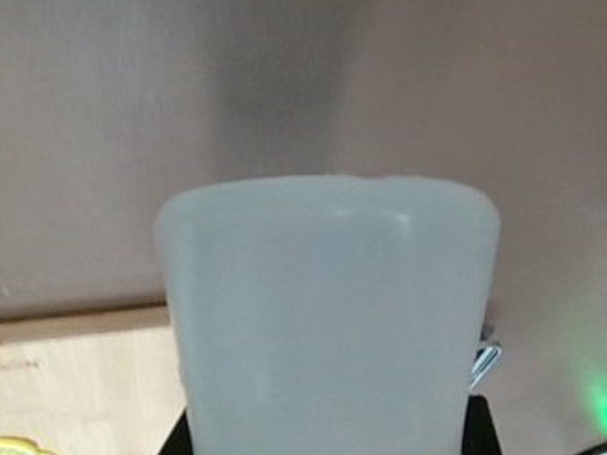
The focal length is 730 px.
### When you look at this photo, can you tell me which of the two, point column 14, row 343 or point column 374, row 211, is positioned farther away from the camera that took it?
point column 14, row 343

### is point column 382, row 143 closer than 0.8 metres to the camera
True or false?
true

### Find which of point column 230, row 301 and point column 162, row 61 lies farther from the camera.
point column 162, row 61

### How much distance separates the camera from point column 113, row 292, in m? Number only.
0.418

### Please estimate how far point column 14, row 343 lies from point column 318, row 423. I need it in m. Number only.
0.330

### What is the depth value of point column 318, row 423, in m? Number only.
0.129

